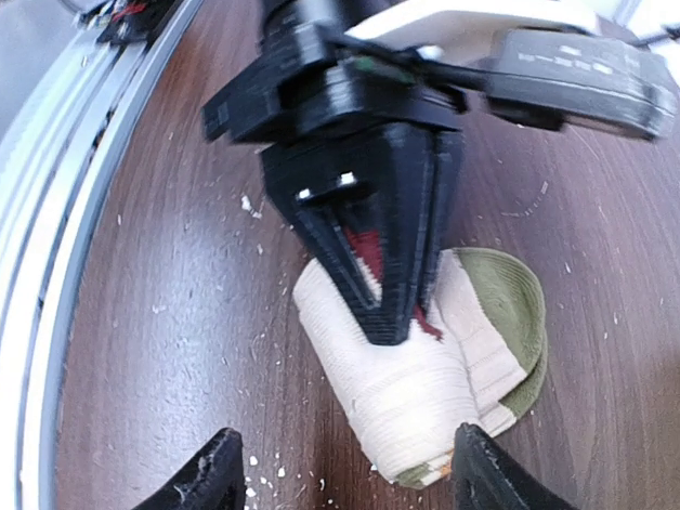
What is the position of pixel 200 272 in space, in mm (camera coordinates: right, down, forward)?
(-71, 9, 180)

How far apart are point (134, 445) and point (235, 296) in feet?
0.29

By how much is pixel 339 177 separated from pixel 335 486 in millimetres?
128

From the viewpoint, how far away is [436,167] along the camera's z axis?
130 millimetres

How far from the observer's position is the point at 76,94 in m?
0.24

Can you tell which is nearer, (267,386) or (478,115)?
(267,386)

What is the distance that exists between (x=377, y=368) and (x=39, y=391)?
0.17 meters

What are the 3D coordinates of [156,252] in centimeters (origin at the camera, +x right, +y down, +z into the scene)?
(-9.9, -0.1, 18.2)

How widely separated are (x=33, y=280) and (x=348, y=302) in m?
0.19

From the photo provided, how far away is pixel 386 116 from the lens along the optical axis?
0.339 ft

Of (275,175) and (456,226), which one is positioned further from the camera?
(456,226)

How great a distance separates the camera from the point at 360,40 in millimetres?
98

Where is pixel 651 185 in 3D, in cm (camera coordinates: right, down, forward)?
(28.0, -6.2, 24.5)

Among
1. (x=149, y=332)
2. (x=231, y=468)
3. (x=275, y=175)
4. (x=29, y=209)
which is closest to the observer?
(x=231, y=468)

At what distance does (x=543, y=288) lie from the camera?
0.19m

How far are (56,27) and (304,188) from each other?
0.43 metres

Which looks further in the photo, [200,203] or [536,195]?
[536,195]

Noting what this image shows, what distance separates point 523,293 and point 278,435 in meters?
0.14

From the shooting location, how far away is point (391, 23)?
0.10 m

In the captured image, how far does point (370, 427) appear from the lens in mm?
125

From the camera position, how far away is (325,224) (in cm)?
14.5

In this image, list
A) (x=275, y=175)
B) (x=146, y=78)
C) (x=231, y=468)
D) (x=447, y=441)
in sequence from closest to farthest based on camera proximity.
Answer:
(x=231, y=468)
(x=447, y=441)
(x=275, y=175)
(x=146, y=78)

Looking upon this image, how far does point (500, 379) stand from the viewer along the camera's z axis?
0.15m
